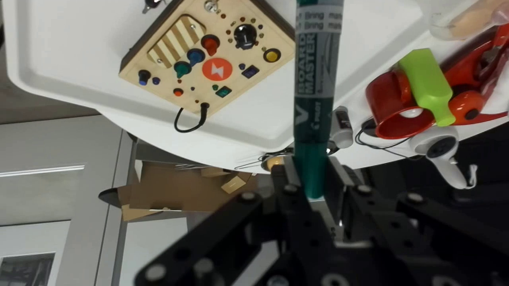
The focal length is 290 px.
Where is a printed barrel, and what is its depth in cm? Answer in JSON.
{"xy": [316, 76], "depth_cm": 13.8}
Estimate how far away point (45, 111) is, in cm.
161.4
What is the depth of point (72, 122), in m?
1.649
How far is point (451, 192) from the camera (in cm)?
93.0
